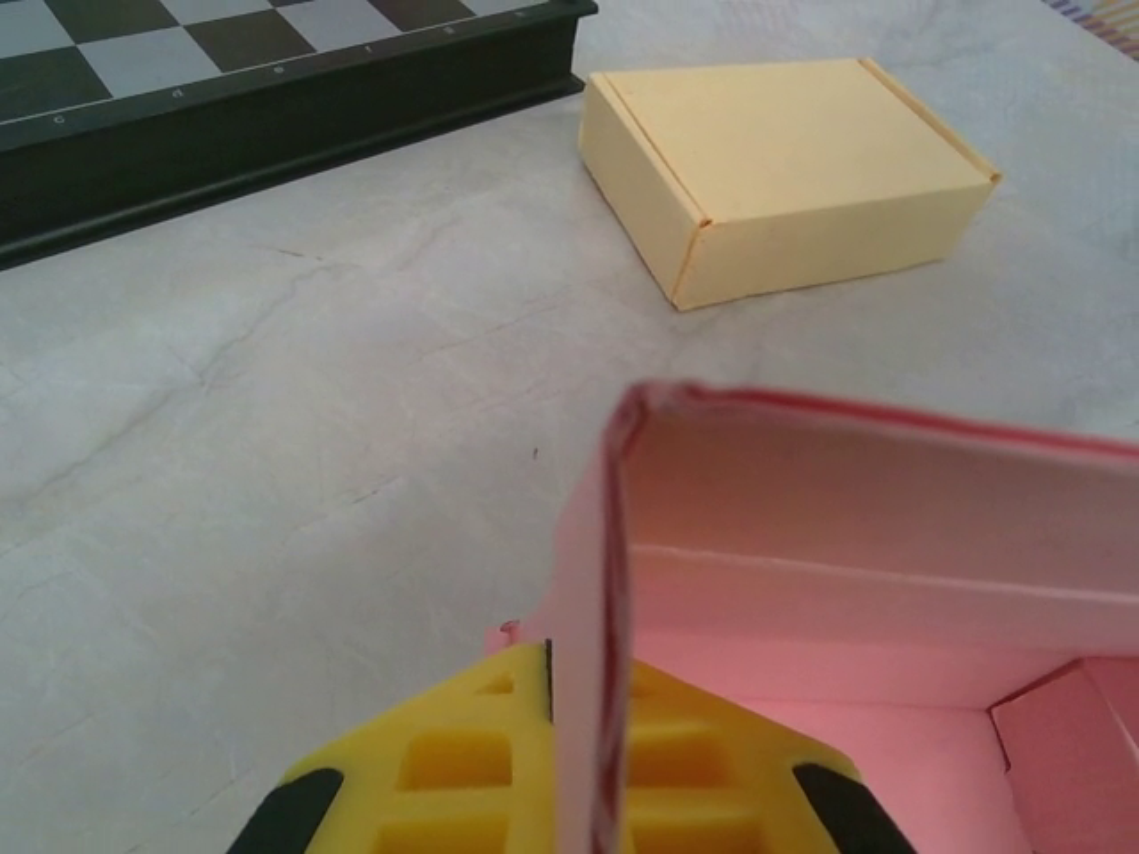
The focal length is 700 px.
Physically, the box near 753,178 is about 16.7cm in length.
